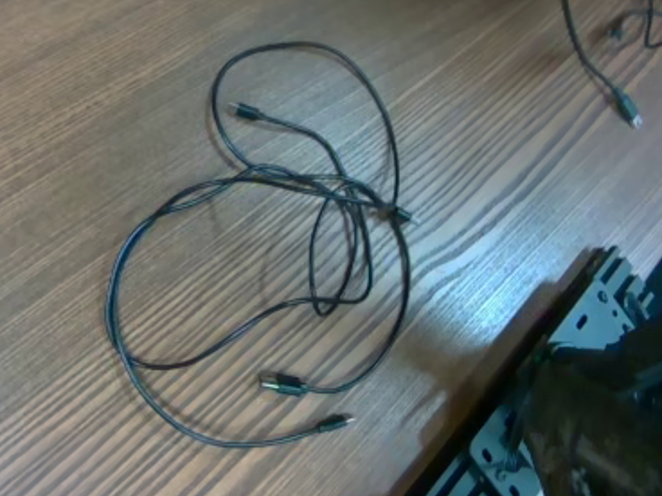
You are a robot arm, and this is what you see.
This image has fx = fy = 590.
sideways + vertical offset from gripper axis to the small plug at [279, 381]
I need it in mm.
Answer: 17 millimeters right; 232 millimeters down.
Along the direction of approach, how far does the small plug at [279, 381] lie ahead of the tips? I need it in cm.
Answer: Approx. 23.3 centimeters.
